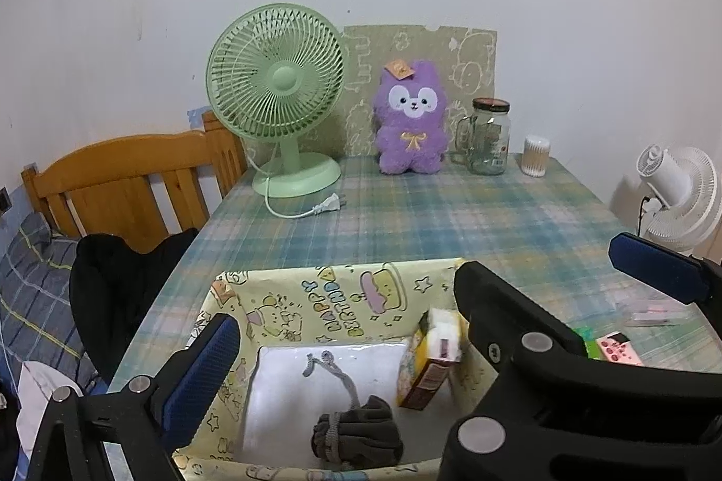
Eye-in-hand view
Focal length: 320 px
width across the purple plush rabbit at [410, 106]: 12.5 centimetres.
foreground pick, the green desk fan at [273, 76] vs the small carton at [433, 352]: The small carton.
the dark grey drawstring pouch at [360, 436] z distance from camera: 17.4 centimetres.
